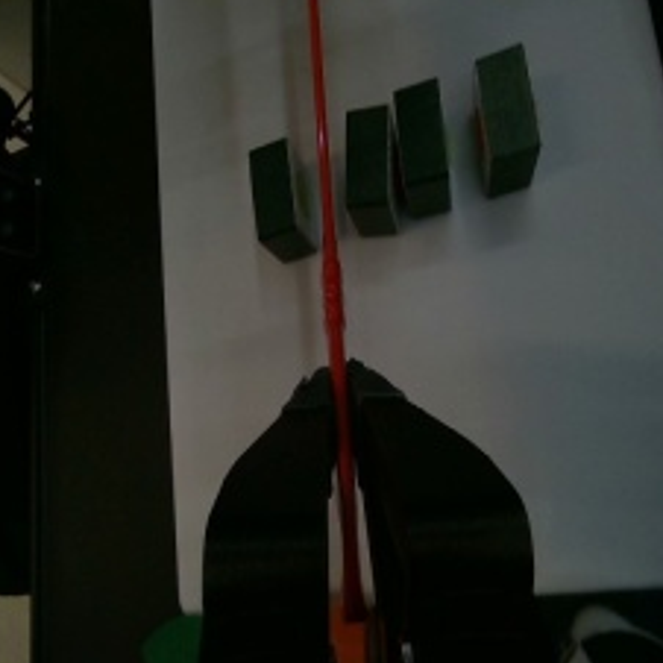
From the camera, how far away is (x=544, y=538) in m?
0.205

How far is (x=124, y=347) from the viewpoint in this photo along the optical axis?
11.60 inches

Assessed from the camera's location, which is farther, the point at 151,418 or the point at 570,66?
the point at 151,418

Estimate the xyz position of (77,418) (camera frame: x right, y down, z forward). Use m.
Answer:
(-0.170, 0.043, 0.300)

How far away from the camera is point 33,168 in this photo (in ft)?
1.127

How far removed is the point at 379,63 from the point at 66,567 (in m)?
0.304

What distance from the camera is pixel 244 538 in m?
0.071

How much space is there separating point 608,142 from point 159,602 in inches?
11.80

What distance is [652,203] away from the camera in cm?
21.0

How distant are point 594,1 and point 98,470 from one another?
13.54 inches

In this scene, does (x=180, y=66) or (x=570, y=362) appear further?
(x=180, y=66)

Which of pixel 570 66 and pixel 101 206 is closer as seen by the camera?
pixel 570 66

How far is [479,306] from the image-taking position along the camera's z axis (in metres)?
0.226

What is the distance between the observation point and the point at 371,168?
0.696 feet

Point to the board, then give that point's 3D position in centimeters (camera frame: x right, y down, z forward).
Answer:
[529, 371], at (9.3, 1.4, 21.6)

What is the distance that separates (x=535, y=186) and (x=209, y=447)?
0.203m

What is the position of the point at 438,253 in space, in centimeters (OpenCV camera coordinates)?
(5.5, -3.0, 23.6)

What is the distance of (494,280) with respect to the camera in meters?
0.226
